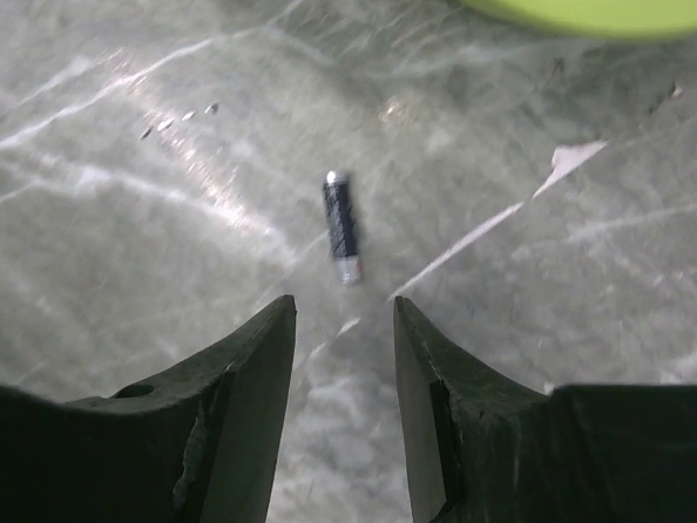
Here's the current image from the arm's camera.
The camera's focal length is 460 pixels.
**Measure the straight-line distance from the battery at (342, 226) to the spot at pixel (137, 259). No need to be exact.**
88 mm

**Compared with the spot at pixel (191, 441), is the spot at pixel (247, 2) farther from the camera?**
Yes

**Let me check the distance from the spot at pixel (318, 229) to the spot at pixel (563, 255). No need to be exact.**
95 mm

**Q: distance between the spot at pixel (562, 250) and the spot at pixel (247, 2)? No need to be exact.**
151 mm

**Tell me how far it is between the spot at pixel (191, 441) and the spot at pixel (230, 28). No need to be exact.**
157 mm

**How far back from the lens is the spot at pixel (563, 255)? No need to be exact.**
175 mm

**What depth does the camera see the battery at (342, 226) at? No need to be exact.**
179 mm

